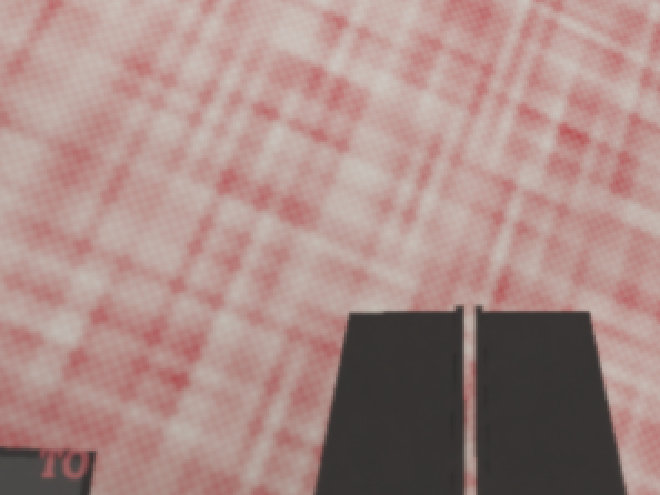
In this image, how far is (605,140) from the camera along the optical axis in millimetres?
137

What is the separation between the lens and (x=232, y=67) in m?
0.127

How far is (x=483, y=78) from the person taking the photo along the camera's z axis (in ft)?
0.443

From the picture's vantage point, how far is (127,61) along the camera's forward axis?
0.124 meters

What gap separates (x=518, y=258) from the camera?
0.427 ft
